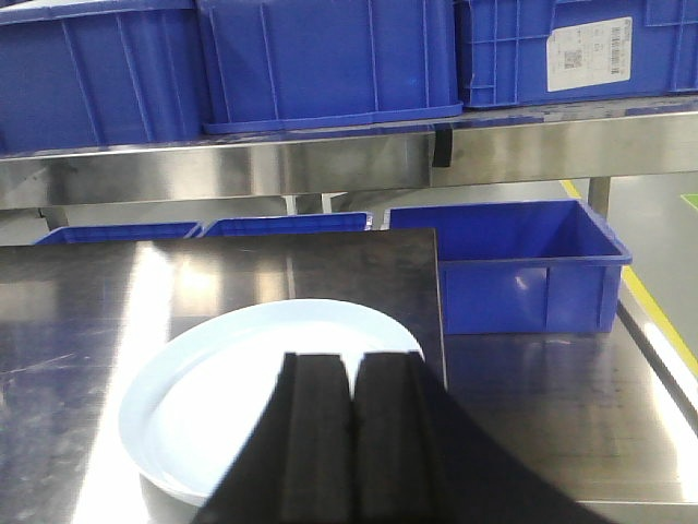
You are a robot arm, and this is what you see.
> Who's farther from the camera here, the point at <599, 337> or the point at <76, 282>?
point at <599, 337>
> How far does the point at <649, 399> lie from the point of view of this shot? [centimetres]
94.8
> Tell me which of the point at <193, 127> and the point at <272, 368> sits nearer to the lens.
point at <272, 368>
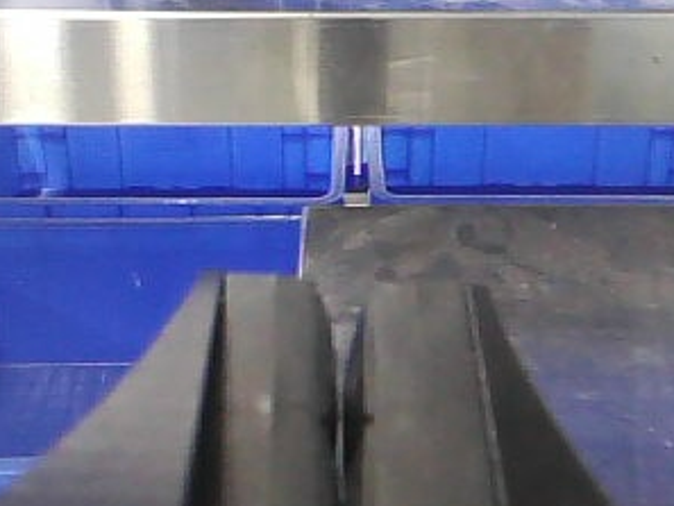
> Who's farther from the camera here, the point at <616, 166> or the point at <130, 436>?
point at <616, 166>
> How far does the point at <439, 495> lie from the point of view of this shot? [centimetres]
8.5
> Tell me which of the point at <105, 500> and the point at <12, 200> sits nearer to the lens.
point at <105, 500>
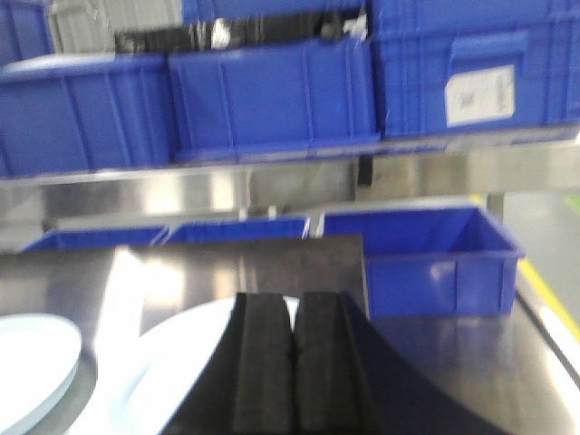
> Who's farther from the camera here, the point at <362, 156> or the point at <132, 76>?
point at <132, 76>
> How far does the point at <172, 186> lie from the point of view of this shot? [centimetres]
57.7
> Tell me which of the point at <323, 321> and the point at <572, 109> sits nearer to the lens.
point at <323, 321>
